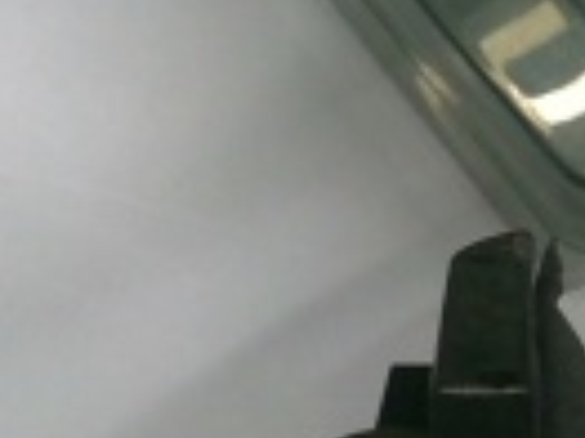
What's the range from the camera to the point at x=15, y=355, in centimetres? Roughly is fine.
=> approximately 15 centimetres
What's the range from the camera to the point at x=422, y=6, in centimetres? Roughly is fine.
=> approximately 11 centimetres
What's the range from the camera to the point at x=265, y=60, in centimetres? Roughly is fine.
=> approximately 16 centimetres
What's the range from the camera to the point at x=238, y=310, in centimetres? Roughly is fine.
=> approximately 15 centimetres
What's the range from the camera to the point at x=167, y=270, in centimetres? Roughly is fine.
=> approximately 15 centimetres
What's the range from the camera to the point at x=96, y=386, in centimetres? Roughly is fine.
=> approximately 15 centimetres
